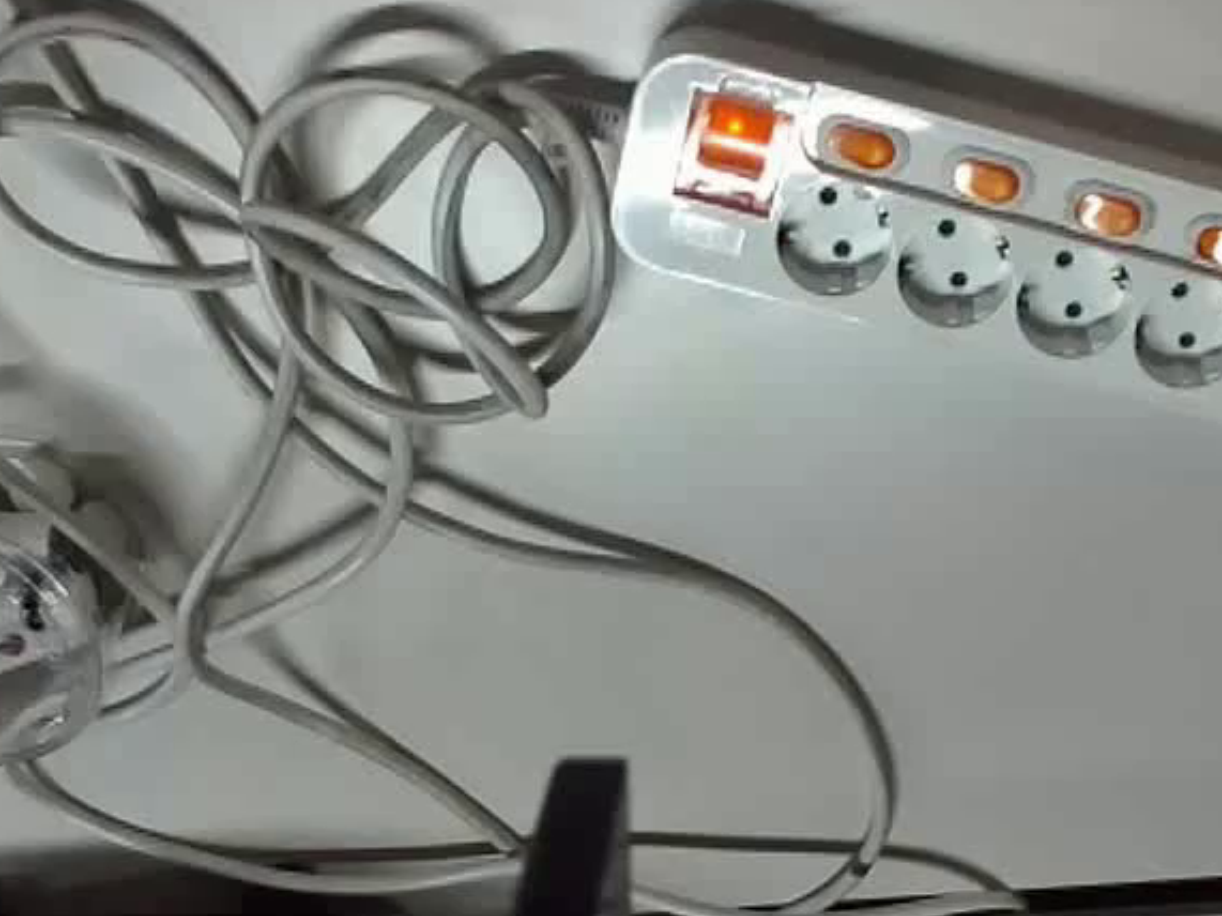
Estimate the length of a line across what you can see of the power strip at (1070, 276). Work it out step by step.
True size ≈ 7.9 cm
Edge pixels: (1044, 372), (1109, 141)
Apparent size = √((1109 − 1044)² + (372 − 141)²) = 240 px
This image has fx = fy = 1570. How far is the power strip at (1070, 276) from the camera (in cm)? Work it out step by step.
Distance from the camera = focal length × true size / apparent size = 1570 × 7.9 / 240 = 51.7 cm
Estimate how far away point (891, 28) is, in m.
0.520
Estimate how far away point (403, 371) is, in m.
0.598
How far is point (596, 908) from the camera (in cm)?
12.8
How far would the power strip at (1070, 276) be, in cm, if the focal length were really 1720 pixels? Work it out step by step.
Distance from the camera = focal length × true size / apparent size = 1720 × 7.9 / 240 = 56.6 cm
